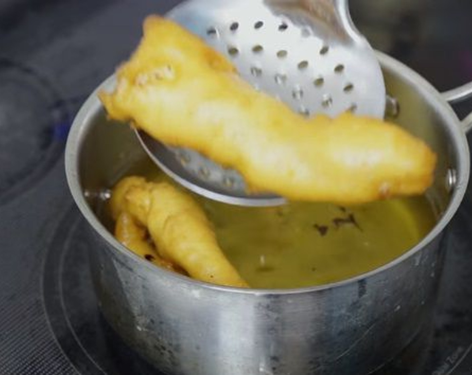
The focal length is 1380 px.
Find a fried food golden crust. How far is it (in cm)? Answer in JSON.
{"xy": [260, 127], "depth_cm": 54.4}
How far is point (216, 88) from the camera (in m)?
0.551
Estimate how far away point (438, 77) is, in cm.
71.5
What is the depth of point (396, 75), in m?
0.612
